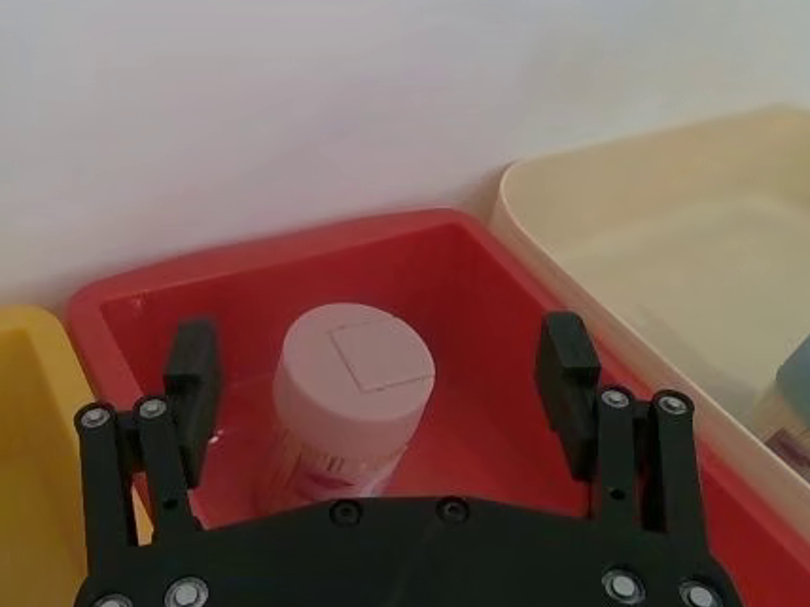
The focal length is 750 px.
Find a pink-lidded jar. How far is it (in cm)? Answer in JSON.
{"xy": [352, 386], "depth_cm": 23.2}
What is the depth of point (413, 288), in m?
0.349
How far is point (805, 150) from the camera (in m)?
0.562
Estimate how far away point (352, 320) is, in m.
0.253
